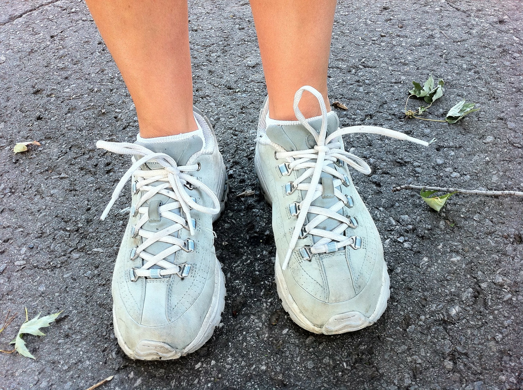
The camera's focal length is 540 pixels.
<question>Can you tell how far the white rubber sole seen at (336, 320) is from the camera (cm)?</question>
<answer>approx. 47.1 cm</answer>
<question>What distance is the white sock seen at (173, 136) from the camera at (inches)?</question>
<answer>approx. 20.5 in</answer>
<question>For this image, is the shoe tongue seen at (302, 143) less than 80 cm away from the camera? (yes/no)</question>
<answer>yes</answer>
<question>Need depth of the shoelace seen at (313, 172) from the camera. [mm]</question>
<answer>approx. 514 mm</answer>
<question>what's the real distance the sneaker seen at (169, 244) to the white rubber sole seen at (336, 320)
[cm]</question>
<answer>approx. 16.8 cm</answer>
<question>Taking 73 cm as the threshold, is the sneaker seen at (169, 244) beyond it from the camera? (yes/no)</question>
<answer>no</answer>
